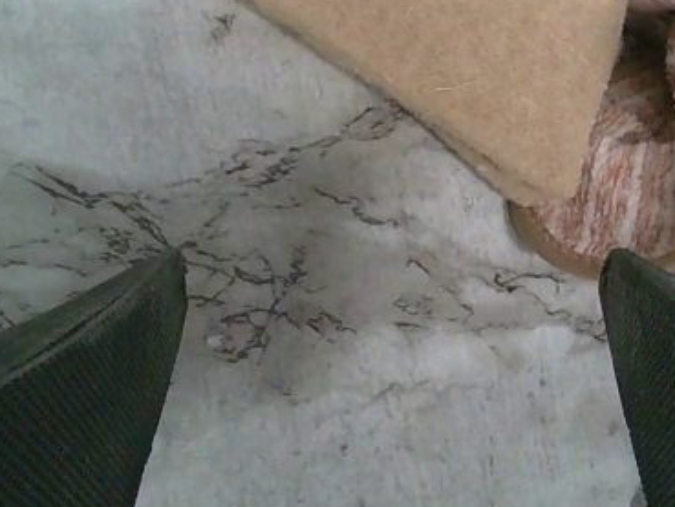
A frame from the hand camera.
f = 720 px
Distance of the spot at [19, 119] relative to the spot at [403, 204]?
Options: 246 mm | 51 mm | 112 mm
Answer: 112 mm
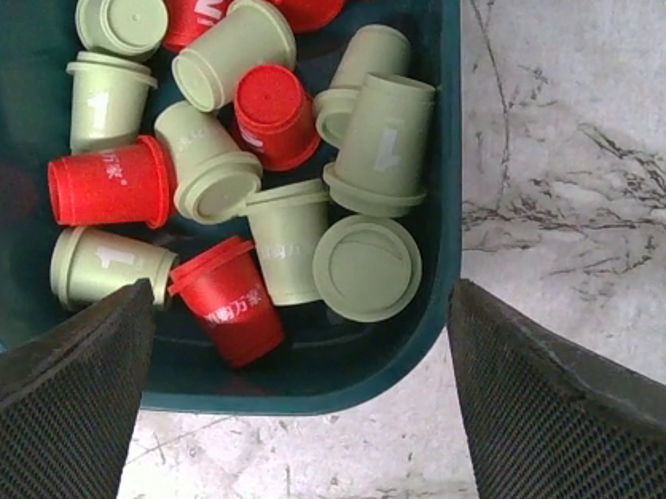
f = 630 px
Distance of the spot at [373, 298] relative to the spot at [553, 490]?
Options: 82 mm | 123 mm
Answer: 123 mm
